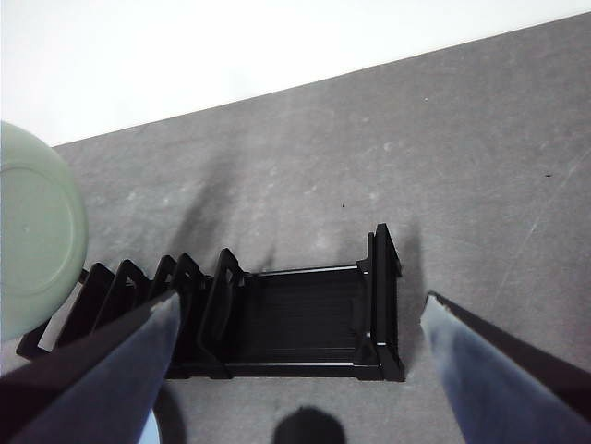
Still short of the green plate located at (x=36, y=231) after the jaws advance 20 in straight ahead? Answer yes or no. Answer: No.
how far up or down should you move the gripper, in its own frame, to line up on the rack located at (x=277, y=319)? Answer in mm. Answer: Down by 188 mm.
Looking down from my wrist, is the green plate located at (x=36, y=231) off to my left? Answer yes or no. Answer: Yes.
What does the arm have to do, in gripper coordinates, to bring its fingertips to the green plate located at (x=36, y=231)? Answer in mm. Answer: Left by 225 mm, down by 65 mm and forward by 213 mm.
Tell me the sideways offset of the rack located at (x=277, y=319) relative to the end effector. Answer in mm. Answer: Left by 27 mm.
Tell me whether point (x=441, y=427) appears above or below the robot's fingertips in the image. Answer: Below.
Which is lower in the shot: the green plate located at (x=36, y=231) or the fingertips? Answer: The fingertips.
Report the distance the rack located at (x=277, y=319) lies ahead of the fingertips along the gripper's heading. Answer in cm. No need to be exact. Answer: ~26 cm.
